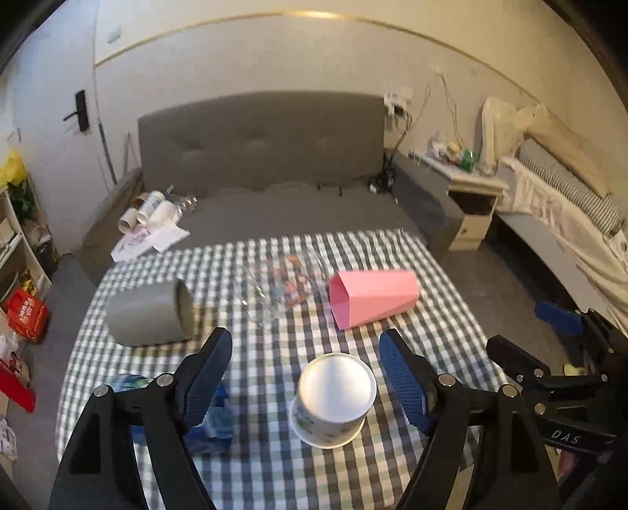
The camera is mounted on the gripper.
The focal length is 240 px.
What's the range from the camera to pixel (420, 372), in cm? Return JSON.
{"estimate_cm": 7.9}
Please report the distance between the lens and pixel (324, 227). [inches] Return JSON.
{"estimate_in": 31.6}
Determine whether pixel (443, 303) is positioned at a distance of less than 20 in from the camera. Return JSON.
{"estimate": true}
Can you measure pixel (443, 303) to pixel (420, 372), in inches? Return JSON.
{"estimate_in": 10.5}
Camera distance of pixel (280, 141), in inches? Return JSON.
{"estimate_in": 36.7}
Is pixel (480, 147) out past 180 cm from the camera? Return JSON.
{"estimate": false}
